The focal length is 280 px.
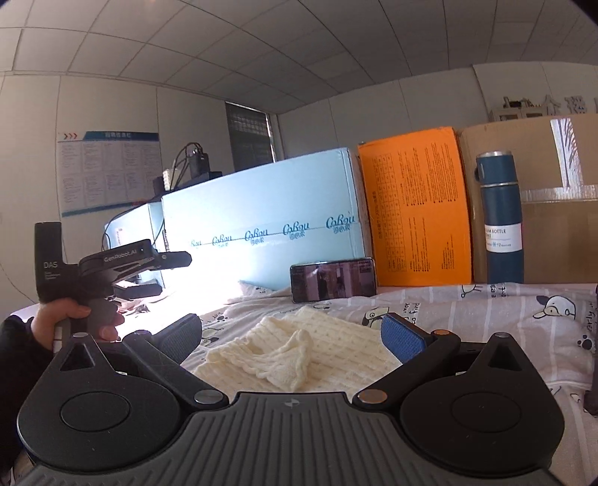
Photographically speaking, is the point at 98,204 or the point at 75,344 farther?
the point at 98,204

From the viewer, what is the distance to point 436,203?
0.439m

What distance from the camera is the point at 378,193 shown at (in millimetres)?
510

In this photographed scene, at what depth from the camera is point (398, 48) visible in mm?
2460

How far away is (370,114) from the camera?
12.069 ft

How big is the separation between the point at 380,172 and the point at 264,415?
515 mm

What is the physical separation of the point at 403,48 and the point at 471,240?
328.6cm

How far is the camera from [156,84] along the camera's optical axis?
8.190ft

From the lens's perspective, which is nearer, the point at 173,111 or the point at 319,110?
the point at 173,111

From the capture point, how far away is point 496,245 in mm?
324

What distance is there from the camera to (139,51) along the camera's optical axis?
5.879 feet

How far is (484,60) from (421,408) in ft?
14.314

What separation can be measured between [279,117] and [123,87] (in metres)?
2.845

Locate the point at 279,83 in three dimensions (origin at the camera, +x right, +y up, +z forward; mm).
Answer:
(-148, 2216, 3266)

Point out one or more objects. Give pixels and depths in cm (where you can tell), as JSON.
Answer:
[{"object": "orange box", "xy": [415, 209], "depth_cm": 46.8}, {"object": "brown cardboard box", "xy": [552, 239]}, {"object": "pale bedsheet", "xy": [486, 318], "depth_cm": 26.3}, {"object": "dark teal vacuum bottle", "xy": [500, 221], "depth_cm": 31.3}, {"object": "light blue carton", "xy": [261, 202], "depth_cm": 55.2}, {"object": "cream knitted garment", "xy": [299, 353], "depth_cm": 24.0}]

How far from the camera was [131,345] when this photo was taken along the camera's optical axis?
0.252 ft

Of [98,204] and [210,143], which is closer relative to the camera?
[98,204]

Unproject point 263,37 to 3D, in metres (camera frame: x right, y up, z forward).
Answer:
(-0.258, 2.045, 2.113)
